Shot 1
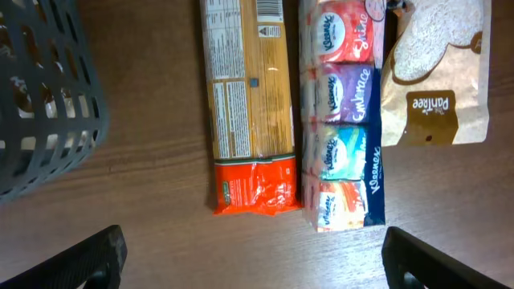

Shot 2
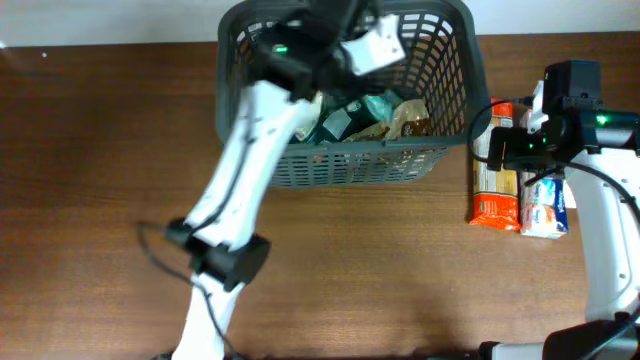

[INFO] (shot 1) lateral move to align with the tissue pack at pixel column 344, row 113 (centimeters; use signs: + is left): -8.3
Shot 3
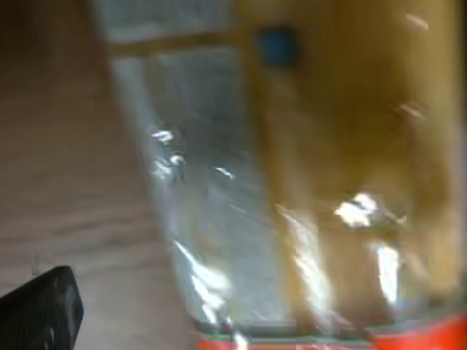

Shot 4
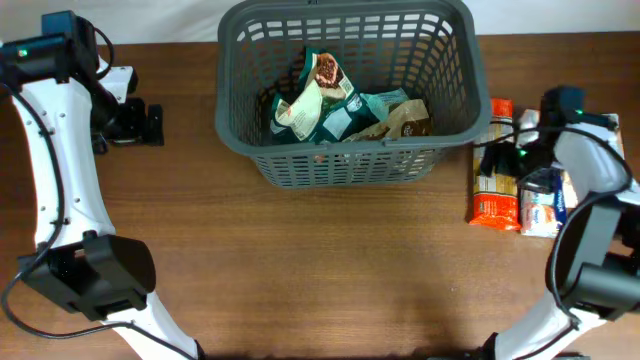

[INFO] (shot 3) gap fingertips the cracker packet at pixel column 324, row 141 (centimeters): 3.3
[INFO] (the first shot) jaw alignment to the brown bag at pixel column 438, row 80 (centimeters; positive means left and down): -20.8, -1.4
